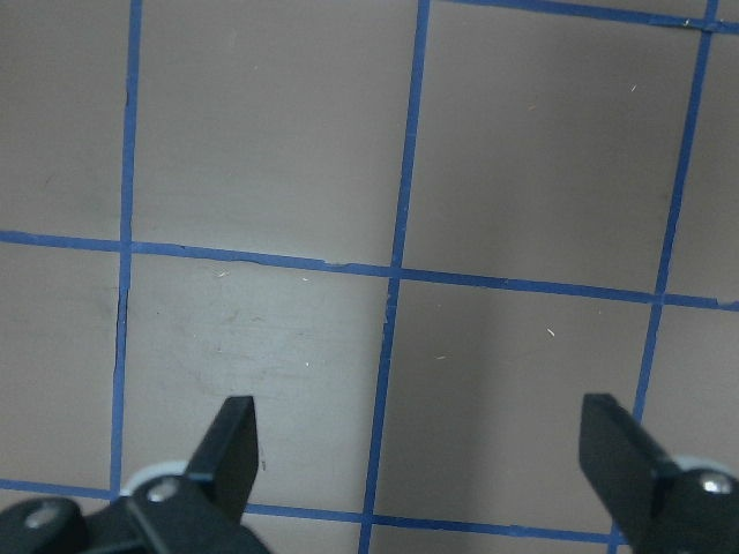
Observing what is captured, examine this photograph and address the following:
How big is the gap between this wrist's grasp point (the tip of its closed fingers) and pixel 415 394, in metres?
0.351

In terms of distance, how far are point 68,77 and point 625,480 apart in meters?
0.515

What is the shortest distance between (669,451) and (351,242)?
359mm

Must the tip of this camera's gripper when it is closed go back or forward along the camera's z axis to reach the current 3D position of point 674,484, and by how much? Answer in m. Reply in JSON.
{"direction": "back", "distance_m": 0.056}

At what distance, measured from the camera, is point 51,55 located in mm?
457

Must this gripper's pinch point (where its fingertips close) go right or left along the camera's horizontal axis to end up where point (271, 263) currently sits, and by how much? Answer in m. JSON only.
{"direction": "left", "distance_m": 0.107}

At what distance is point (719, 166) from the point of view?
1.558 feet

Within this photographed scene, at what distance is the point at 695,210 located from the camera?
0.480 m

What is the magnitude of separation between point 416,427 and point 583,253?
221mm

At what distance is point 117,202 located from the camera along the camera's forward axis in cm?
47.5

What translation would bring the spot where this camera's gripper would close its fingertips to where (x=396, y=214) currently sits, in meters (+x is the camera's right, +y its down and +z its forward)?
(0.004, -0.093, 0.320)

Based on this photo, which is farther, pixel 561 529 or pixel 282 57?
pixel 561 529

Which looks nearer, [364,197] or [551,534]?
[364,197]

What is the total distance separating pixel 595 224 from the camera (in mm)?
481

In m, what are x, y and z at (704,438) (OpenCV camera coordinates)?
(0.308, 0.154, 0.509)

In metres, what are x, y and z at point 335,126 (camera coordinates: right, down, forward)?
(-0.038, -0.129, 0.468)

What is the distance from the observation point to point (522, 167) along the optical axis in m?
0.474

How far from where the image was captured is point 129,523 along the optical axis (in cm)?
9.2

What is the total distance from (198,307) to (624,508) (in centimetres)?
43.1

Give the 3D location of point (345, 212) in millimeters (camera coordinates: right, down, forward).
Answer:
(-29, -55, 478)

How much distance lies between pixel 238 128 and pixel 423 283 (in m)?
0.211

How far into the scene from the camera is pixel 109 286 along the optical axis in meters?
0.485

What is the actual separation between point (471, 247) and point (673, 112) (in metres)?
0.210

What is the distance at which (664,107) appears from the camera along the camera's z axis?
0.468 meters
